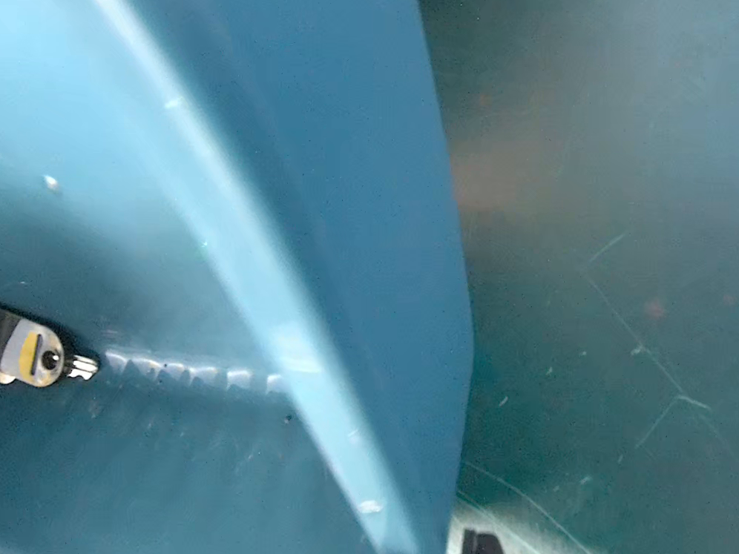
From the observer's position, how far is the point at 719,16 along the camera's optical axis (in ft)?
0.45

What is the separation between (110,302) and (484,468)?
130 mm

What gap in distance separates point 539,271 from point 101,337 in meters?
0.15

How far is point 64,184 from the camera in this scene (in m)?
0.15

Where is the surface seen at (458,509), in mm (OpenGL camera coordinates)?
(25, -60, -134)

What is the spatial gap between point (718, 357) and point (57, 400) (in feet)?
0.70

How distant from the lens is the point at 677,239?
12.8 centimetres

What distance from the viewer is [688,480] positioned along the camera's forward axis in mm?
116

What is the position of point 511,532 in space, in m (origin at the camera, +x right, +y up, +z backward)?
(0.039, -0.064, -0.129)

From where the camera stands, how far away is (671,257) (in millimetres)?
128

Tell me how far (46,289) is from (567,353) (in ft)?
0.56

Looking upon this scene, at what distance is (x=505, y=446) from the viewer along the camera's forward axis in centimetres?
13.4

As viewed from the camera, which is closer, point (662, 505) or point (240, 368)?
point (662, 505)

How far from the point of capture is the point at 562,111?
147 mm

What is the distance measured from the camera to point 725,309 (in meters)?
0.12

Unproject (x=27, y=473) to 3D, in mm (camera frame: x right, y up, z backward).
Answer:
(-110, -60, -172)

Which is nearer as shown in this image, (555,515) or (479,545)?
(479,545)

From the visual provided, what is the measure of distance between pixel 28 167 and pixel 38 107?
2.2 cm

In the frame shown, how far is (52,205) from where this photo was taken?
0.15m

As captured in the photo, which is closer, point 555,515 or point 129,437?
point 555,515

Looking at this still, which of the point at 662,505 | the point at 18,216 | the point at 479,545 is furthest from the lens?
the point at 18,216

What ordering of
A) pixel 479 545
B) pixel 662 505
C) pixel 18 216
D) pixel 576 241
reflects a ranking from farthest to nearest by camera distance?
pixel 18 216 > pixel 576 241 > pixel 662 505 > pixel 479 545

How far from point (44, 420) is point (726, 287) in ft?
0.72
